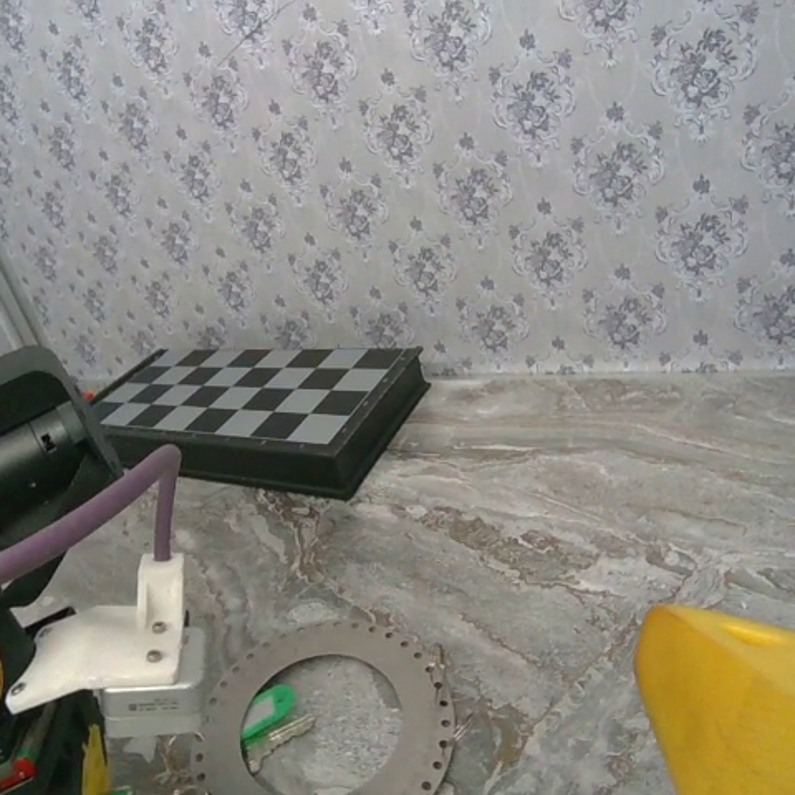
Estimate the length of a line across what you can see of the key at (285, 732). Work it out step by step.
Real size ≈ 3.9 cm
Opposite edges: (247, 763), (307, 715)
Apparent size = √((307 - 247)² + (763 - 715)²) = 77 px
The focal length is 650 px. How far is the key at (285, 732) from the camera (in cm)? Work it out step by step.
Depth = focal length · real size / apparent size = 650 · 3.9 / 77 = 32.9 cm
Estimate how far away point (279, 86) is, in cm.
60.1
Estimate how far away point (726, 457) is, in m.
0.44
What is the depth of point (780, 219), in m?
0.48
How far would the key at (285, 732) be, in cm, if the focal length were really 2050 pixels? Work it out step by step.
Depth = focal length · real size / apparent size = 2050 · 3.9 / 77 = 103.8 cm
